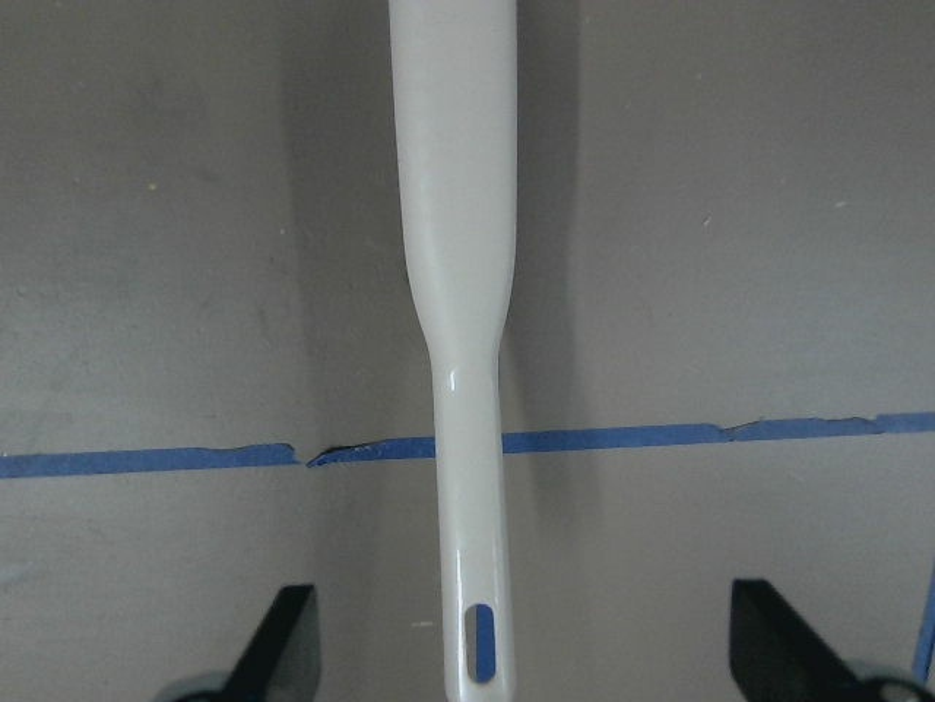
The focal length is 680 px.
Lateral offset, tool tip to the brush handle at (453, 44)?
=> left: 0.7 in
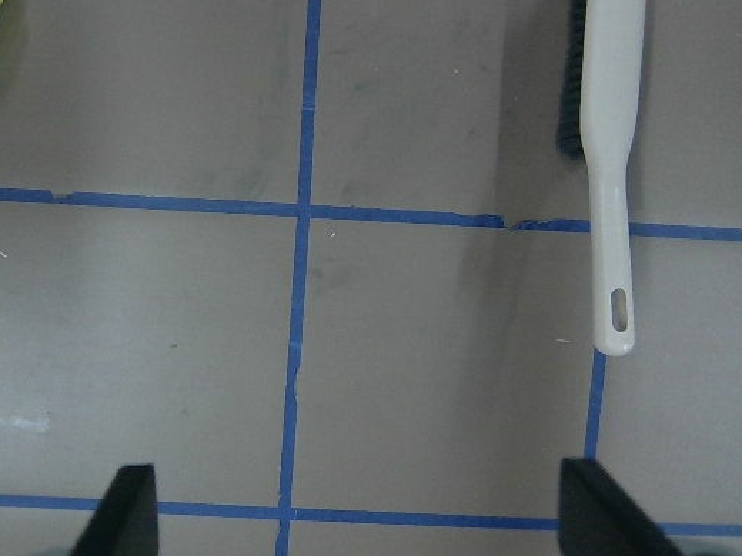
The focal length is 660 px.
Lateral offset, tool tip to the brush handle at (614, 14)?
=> right: 7.7 in
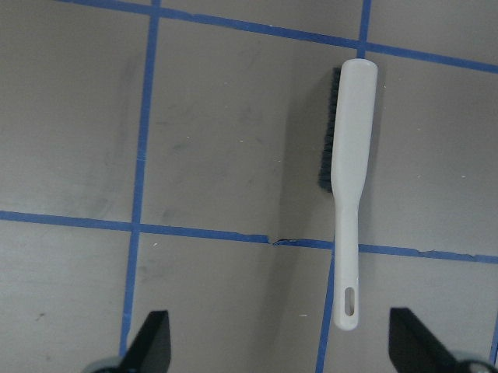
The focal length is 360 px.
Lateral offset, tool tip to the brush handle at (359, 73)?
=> right: 3.9 in
